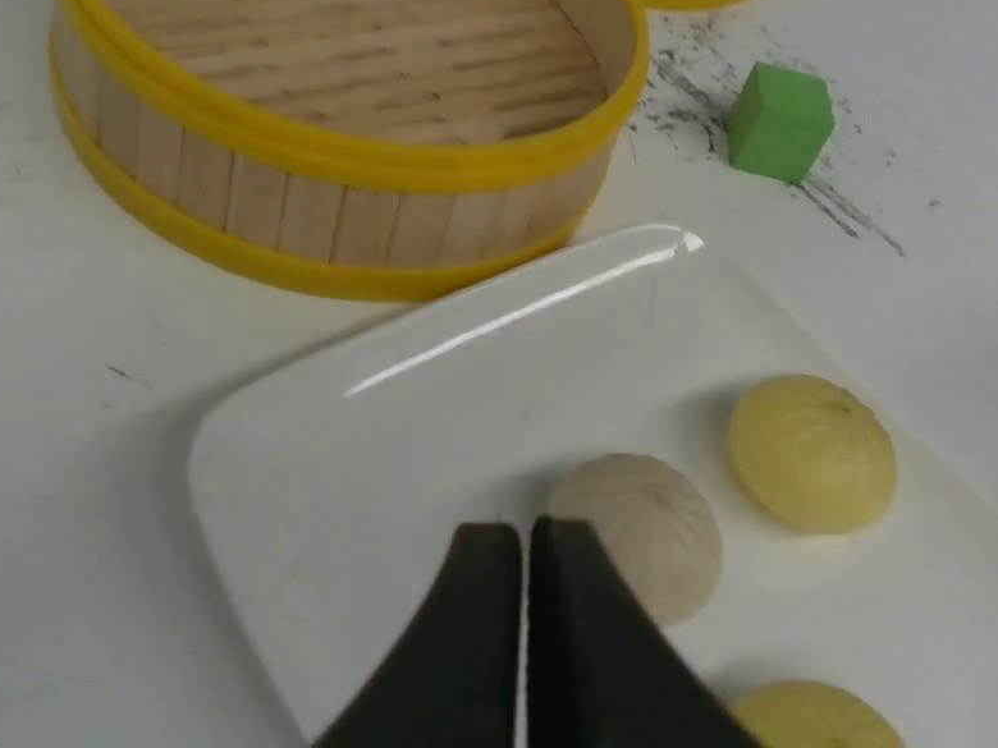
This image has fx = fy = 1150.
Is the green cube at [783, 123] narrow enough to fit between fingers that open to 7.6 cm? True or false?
True.
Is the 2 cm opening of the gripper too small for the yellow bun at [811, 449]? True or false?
True.
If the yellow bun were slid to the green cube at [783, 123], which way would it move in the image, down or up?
Up.
